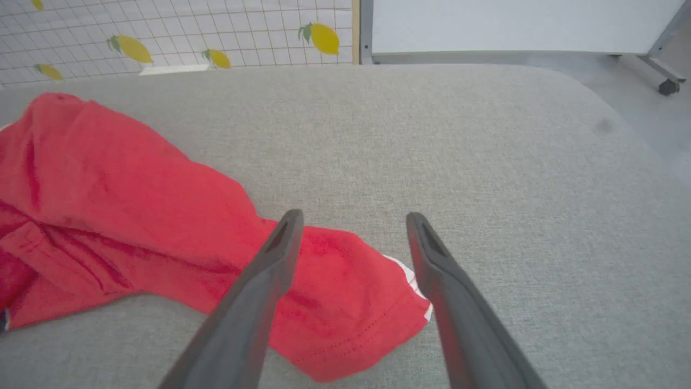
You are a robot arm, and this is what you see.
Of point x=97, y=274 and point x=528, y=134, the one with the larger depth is point x=528, y=134.
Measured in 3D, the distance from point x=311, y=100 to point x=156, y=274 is 220 millimetres.
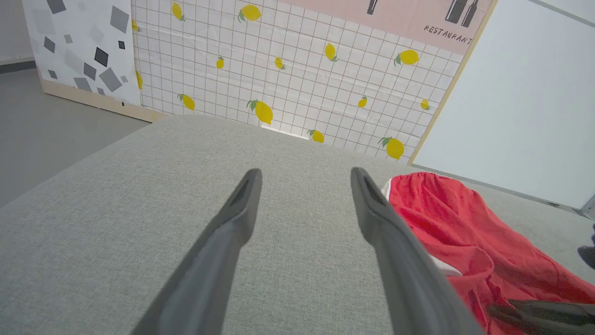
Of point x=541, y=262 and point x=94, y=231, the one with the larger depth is point x=541, y=262.
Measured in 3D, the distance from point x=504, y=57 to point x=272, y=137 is 1105 millimetres.
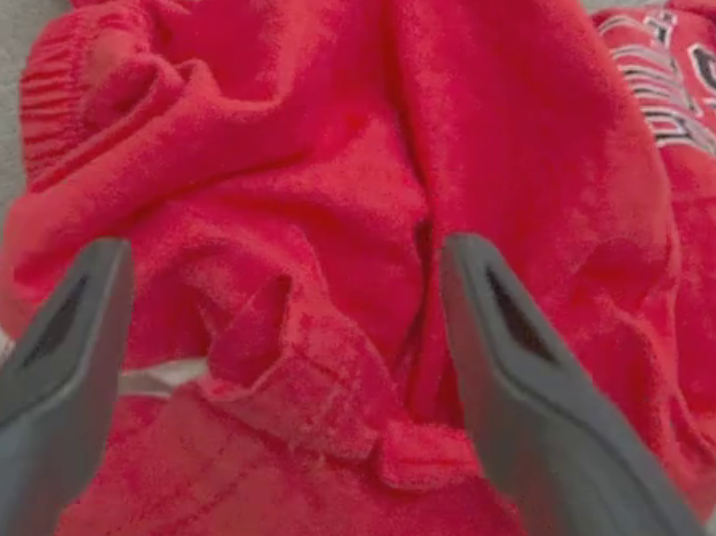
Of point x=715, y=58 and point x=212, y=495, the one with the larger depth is point x=715, y=58.
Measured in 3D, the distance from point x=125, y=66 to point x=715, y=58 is 166 millimetres.
